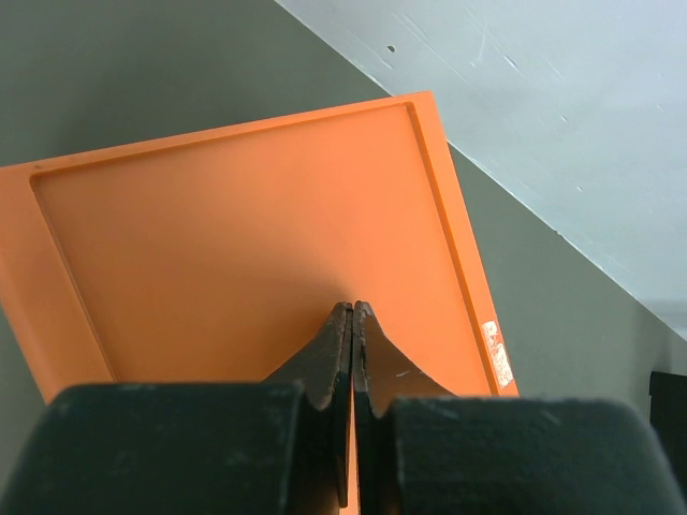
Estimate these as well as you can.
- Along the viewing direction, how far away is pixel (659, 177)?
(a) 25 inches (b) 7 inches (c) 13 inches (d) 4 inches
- (c)
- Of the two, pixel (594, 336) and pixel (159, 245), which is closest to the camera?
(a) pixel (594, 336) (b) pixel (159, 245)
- (b)
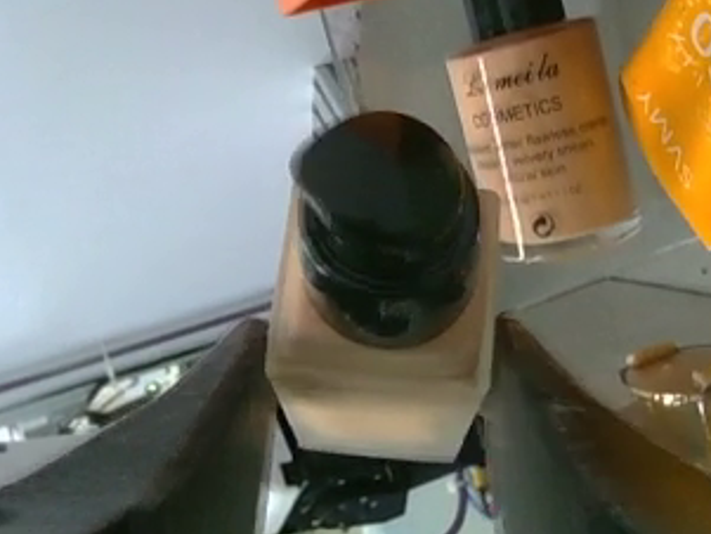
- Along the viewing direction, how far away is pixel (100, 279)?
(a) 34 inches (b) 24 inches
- (a)
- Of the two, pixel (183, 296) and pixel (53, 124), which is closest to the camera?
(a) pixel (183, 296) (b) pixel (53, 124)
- (b)
